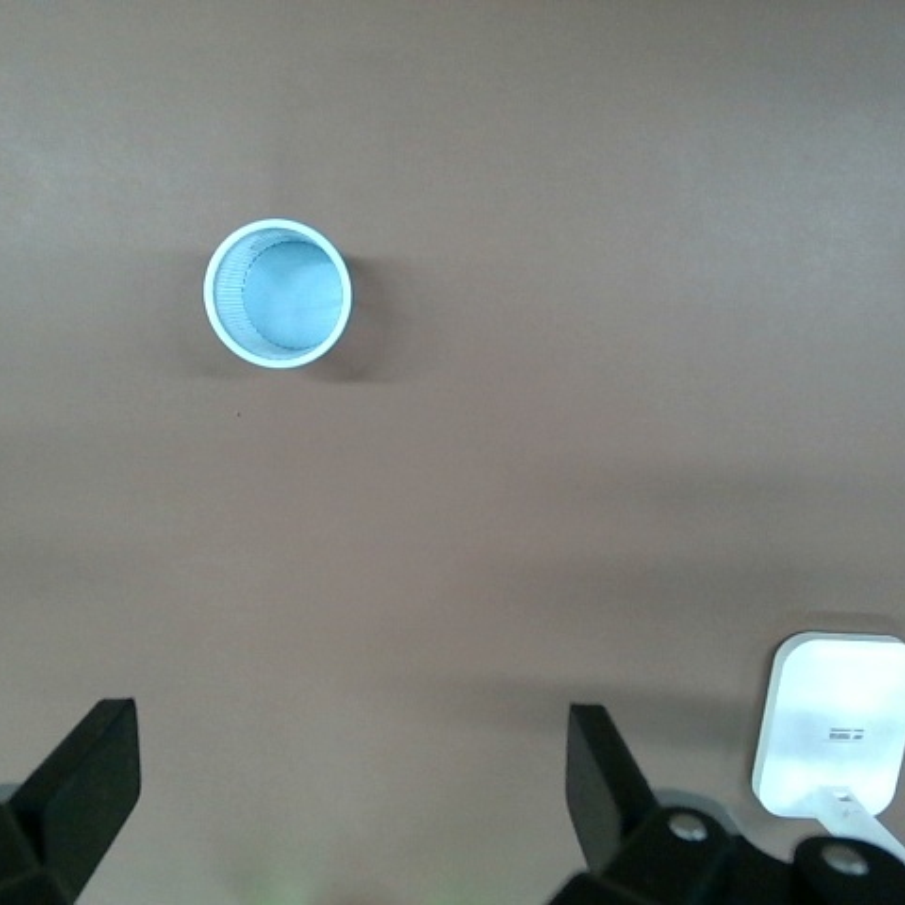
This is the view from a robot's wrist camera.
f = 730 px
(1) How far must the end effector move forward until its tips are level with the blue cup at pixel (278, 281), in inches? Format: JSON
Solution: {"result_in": 15.4}
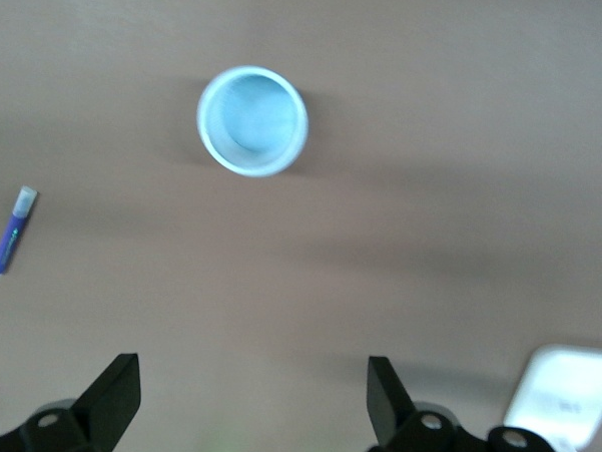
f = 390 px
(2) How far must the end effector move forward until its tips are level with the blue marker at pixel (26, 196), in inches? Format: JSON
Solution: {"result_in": 11.7}
